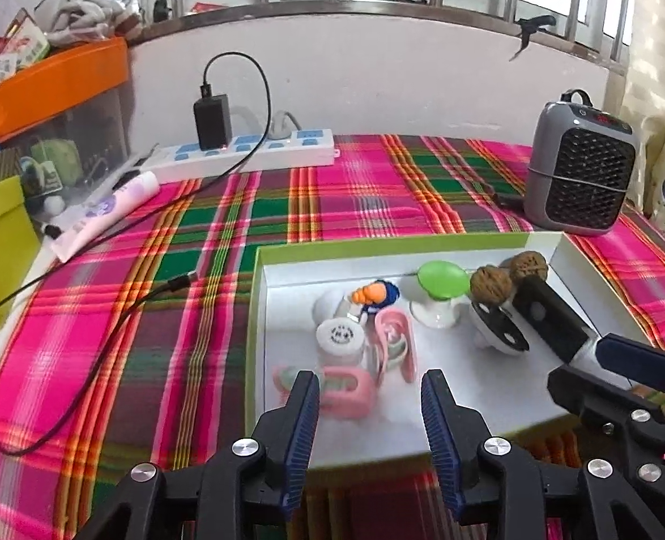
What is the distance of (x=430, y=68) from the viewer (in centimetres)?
49.3

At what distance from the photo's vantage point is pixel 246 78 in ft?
1.615

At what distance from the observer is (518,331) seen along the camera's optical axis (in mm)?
193

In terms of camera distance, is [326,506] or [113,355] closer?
[326,506]

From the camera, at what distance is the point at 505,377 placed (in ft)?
0.598

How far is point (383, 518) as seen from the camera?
128mm

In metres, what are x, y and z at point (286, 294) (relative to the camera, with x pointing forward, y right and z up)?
(0.240, -0.032, -0.016)

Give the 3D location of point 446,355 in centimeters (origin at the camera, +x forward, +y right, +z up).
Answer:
(19.8, 6.8, -5.1)

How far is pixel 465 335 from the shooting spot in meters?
0.208

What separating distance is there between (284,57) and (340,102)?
0.396 ft

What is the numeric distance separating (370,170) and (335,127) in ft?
0.647

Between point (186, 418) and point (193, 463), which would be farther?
point (186, 418)

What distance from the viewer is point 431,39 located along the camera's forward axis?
0.461 meters

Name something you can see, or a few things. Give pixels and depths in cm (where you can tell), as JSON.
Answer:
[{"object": "pink clips", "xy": [353, 388], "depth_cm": 16.0}, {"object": "tray", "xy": [256, 337]}]

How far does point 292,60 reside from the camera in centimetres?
48.0

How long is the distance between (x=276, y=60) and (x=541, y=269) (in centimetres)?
48.5

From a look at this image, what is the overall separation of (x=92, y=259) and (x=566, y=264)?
0.429 meters

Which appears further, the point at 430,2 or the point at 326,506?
the point at 430,2
